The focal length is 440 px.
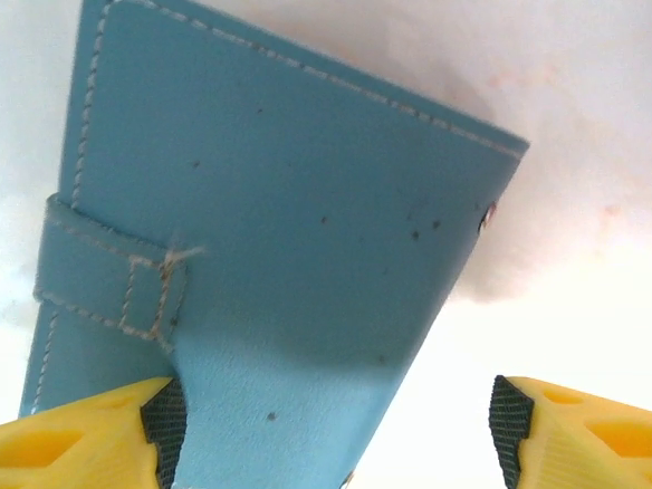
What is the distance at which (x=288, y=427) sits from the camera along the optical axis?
9.8 cm

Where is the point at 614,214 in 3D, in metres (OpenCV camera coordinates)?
(0.065, -0.007, 0.098)

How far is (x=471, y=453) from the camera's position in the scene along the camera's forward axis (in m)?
0.125

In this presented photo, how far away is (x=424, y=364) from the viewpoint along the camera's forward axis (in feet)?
0.368

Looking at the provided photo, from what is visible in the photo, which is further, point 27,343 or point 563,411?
point 27,343

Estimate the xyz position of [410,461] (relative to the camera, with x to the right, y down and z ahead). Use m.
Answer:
(0.024, 0.062, 0.125)

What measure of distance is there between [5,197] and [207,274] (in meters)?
0.048

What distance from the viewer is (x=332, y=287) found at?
0.291 ft

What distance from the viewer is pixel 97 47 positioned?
73 millimetres

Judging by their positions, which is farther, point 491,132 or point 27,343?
point 27,343

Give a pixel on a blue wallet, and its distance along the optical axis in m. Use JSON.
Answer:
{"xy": [274, 259], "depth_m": 0.087}

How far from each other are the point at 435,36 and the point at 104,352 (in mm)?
93

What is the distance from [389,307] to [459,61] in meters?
0.051

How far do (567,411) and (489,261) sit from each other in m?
0.037

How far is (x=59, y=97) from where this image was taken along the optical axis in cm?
8.5

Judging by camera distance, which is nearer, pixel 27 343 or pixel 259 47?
pixel 259 47

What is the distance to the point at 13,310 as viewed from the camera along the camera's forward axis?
103 millimetres

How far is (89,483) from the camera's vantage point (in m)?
0.062
